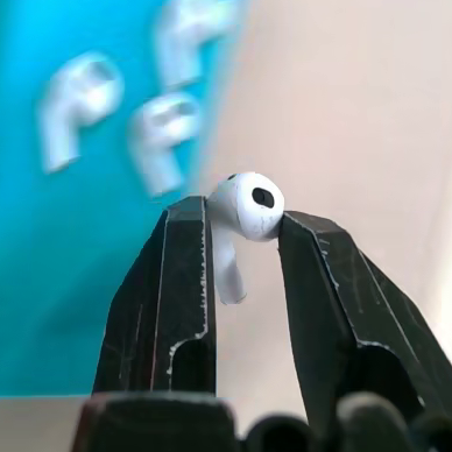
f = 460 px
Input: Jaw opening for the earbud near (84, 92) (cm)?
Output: About 1.5cm.
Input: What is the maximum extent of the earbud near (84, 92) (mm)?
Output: About 31mm.
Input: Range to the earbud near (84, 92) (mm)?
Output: About 131mm.
